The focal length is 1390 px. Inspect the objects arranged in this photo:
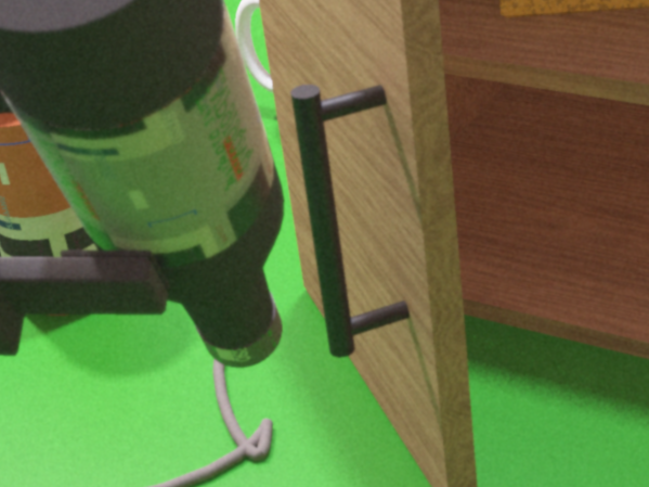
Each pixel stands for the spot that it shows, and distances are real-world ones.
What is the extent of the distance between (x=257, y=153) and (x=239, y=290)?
64mm

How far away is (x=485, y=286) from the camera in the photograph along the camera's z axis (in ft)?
2.408

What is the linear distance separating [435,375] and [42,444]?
0.736 ft

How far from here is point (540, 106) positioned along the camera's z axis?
2.923 ft

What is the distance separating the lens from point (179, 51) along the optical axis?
32.2 centimetres

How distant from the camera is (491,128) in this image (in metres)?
0.875

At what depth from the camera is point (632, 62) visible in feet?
2.035

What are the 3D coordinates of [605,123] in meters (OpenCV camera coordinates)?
(0.176, -0.075, 0.864)

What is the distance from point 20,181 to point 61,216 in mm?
30

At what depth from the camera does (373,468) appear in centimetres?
64.3

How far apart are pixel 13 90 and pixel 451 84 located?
54.7cm

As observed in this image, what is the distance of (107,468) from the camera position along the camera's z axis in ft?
2.187

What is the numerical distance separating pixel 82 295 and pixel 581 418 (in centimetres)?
32.9

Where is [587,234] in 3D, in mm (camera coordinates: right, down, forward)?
(146, -5, 763)

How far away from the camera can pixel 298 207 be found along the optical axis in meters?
0.723

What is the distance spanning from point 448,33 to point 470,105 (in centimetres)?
21.5

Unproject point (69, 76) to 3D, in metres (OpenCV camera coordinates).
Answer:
(-0.057, -0.037, 0.312)

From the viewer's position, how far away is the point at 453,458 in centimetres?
59.1
